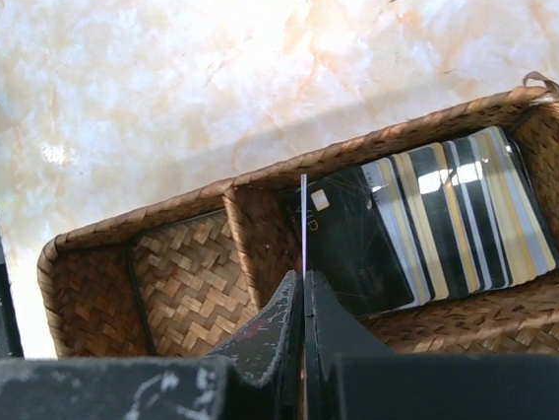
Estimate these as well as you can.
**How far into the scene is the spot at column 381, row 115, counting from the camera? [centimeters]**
25.8 centimeters

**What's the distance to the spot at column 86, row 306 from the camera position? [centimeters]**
24.7 centimeters

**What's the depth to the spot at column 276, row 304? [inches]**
4.3 inches

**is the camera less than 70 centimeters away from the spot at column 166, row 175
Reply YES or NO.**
YES

